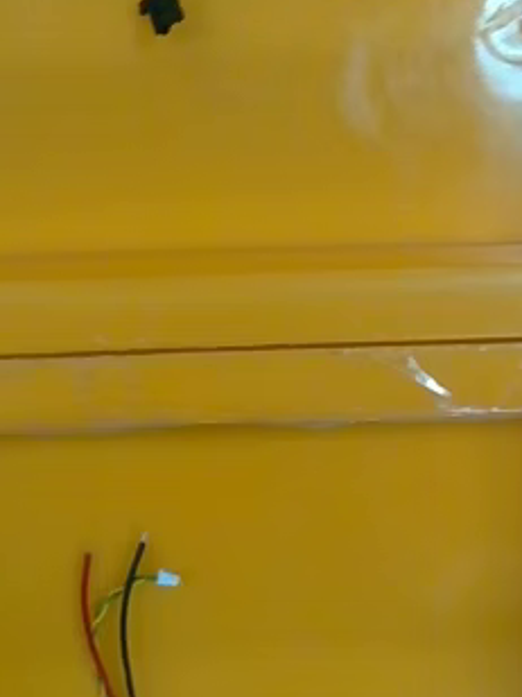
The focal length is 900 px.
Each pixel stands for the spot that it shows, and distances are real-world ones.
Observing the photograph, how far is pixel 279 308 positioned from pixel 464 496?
0.106 meters

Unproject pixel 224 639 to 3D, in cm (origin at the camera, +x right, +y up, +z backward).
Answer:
(-1.1, -8.7, -25.9)

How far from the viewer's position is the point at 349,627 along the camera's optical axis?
0.263 m

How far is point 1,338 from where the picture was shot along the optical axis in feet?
0.599

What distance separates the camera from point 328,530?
0.850 ft

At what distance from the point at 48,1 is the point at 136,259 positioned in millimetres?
70

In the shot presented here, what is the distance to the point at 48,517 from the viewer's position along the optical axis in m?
0.251

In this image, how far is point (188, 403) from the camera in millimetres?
187

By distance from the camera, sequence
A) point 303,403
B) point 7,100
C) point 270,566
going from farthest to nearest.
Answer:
point 270,566, point 7,100, point 303,403

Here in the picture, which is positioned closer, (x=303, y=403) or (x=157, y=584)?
(x=303, y=403)

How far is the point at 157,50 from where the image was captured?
0.241 m

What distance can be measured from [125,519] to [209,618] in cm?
3.9

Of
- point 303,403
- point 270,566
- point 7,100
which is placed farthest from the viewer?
point 270,566

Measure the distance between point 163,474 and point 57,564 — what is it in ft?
0.135

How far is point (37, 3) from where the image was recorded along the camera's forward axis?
0.776 ft

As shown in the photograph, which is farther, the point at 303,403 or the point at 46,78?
the point at 46,78

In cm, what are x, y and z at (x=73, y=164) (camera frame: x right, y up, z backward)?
(-5.0, 4.9, -24.2)

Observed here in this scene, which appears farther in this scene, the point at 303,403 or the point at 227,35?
the point at 227,35

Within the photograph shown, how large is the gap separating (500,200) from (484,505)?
0.284 ft

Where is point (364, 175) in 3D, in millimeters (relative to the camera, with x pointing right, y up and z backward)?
(28, 46, -249)

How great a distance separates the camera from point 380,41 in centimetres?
24.6

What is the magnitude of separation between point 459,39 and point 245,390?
0.122m

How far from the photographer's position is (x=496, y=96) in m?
0.251
